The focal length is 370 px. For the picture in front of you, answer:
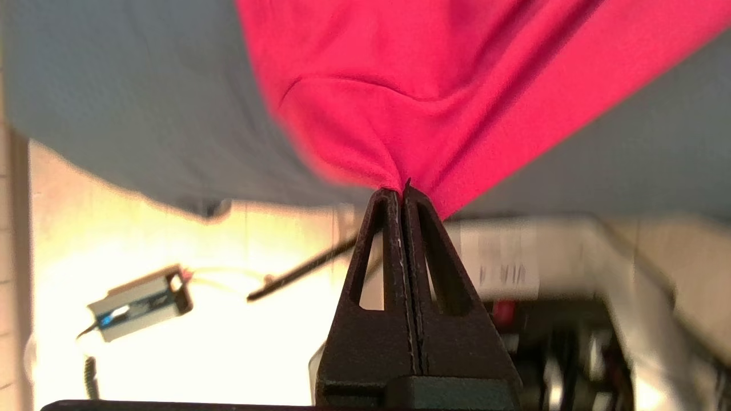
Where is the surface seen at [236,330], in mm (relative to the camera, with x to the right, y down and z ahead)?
(-315, 293, 885)

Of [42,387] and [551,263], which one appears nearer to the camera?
[551,263]

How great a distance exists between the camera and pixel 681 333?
601 millimetres

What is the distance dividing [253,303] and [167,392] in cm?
34.6

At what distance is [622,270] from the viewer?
1.969 ft

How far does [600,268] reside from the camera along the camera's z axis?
577 mm

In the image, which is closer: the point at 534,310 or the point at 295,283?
the point at 534,310

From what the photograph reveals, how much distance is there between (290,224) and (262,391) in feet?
1.375

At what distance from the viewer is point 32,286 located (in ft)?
3.153

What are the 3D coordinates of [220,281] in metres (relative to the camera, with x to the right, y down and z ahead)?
(-0.351, 0.174, 0.881)

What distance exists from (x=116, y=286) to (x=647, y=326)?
1139 millimetres

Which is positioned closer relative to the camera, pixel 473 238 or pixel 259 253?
pixel 473 238

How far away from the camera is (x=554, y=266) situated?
570 millimetres

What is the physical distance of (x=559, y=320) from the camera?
1.908ft

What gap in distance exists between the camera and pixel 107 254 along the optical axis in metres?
0.918

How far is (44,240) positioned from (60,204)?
10.9 cm

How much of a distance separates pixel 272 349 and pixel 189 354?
21.8cm

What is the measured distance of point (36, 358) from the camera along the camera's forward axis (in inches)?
38.76

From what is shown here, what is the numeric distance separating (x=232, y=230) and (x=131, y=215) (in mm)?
269

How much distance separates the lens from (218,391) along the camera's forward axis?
2.976 feet

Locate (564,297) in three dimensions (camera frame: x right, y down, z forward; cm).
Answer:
(30.8, 13.8, 57.4)
